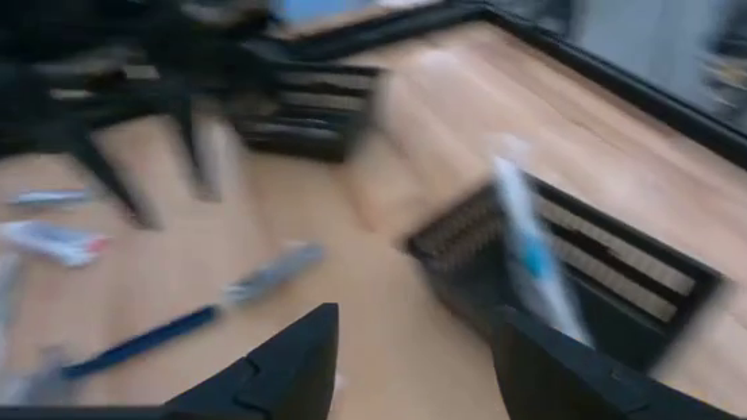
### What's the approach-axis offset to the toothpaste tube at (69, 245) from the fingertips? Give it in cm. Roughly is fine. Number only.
26

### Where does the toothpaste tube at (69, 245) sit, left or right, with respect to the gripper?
left

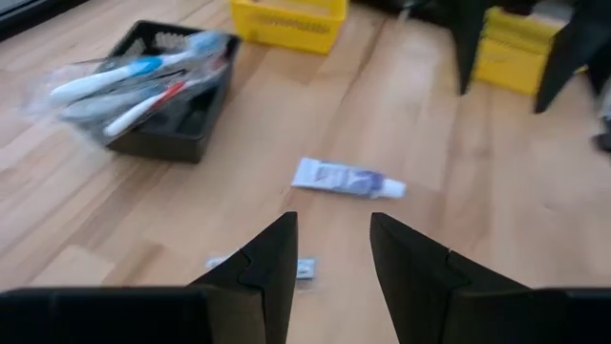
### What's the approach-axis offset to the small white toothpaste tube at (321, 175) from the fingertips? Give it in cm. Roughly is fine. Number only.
18

